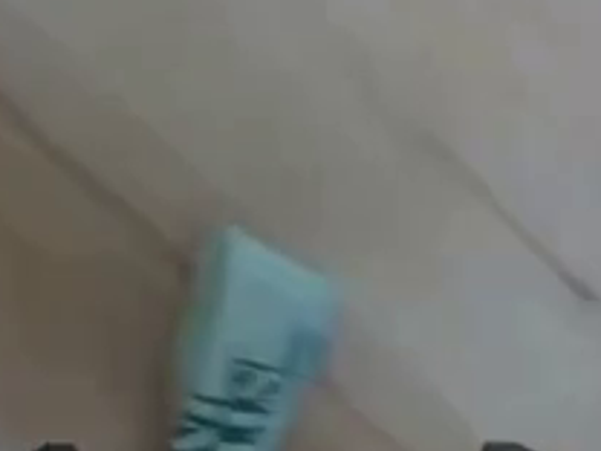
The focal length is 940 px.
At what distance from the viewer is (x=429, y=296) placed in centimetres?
12.1

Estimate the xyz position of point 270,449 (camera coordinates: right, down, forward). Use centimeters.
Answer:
(-0.4, 2.9, 11.8)

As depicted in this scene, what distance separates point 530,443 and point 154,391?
0.175 ft

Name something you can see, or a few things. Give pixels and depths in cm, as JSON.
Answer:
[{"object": "sachet", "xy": [229, 443], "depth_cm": 11.6}]

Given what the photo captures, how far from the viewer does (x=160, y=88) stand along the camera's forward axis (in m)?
0.104

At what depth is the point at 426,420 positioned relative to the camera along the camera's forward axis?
0.126 meters

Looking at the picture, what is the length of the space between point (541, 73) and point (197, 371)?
0.054 meters

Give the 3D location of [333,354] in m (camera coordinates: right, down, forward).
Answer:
(0.004, 0.017, 0.119)

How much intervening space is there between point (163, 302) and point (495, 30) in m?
0.050

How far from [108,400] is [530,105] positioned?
0.062 m

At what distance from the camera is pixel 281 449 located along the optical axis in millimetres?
120

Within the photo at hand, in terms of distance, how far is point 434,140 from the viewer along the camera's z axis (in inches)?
4.51

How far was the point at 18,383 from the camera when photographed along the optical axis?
0.360 ft

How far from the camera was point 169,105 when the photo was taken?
0.105m

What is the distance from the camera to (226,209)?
0.362ft
